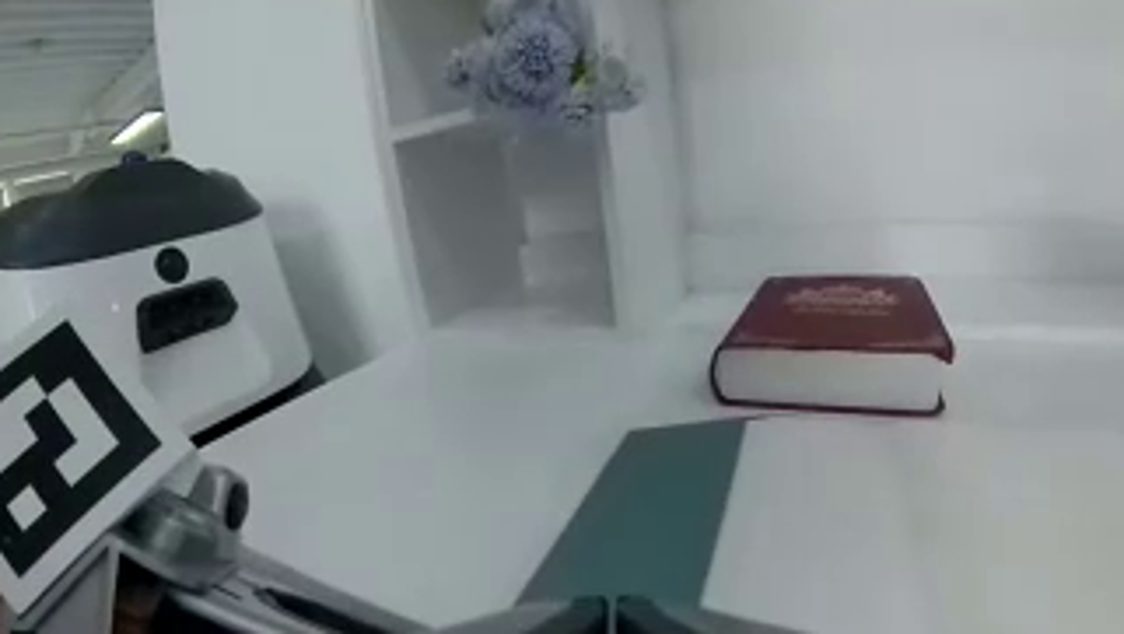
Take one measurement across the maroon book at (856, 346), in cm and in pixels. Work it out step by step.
True span ~ 14.8 cm
Edge pixels: (723, 346), (950, 346)
Apparent span = 950 - 723 = 227 px
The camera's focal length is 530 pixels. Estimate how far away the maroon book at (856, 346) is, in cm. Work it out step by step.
Distance = focal length * true span / apparent span = 530 * 14.8 / 227 = 34.6 cm
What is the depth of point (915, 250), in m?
0.585
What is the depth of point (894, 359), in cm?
30.8
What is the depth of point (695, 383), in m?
0.410
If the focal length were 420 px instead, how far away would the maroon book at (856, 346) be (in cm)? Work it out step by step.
Distance = focal length * true span / apparent span = 420 * 14.8 / 227 = 27.4 cm
